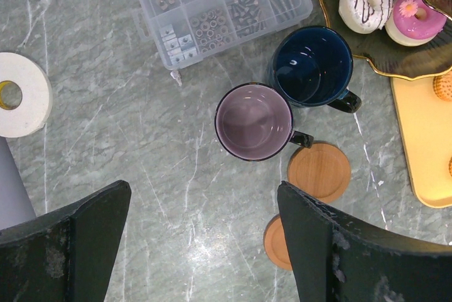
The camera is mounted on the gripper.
Prompt: To get my fingers lined up with the mauve mug near (255, 132), which way and how far do I move sideways?
A. left by 65mm
B. right by 65mm
Response: B. right by 65mm

Prompt: To get my fingers lined up with the white tape roll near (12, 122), which way and how far do I move sideways?
A. left by 289mm
B. right by 289mm
Response: A. left by 289mm

Prompt: To get my fingers lined up with the pink donut, which way and how far do I move sideways?
A. right by 264mm
B. left by 264mm
Response: A. right by 264mm

Prompt: What is the remaining forward travel for the fingers to reach the white tape roll?
A. 117mm
B. 199mm
C. 69mm
Response: B. 199mm

